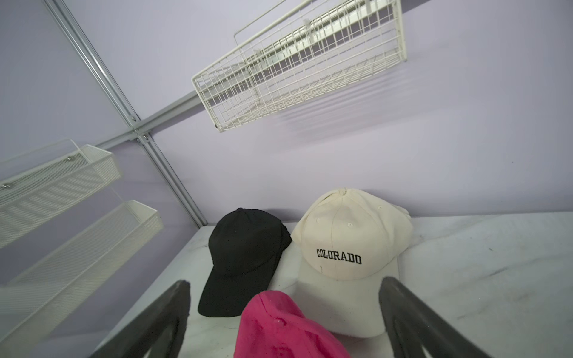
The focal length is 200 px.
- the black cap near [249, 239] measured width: 15.8 centimeters
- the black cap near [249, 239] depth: 43.4 centimeters
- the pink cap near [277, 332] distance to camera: 26.8 centimeters
